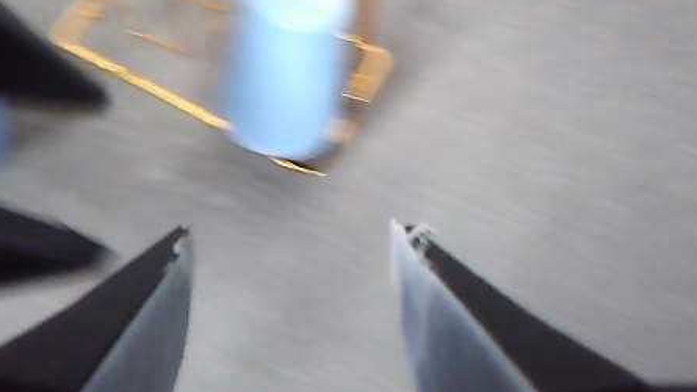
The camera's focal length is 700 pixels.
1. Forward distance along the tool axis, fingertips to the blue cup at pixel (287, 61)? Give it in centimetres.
26.2cm
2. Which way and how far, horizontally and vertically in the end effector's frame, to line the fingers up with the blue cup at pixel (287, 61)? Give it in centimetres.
left by 0.9cm and down by 4.7cm
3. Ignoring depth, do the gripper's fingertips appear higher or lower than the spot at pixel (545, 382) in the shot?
higher
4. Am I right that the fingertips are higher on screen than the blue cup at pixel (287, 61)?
no
